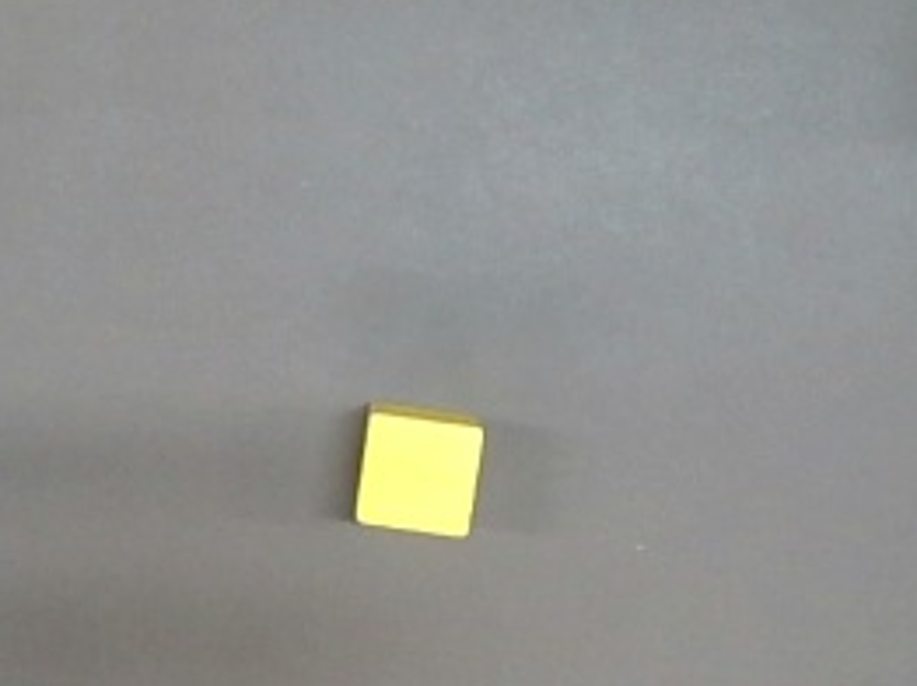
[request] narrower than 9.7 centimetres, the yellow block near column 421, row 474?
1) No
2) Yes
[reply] 2) Yes
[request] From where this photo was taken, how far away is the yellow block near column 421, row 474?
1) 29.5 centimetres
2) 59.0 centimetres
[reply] 2) 59.0 centimetres
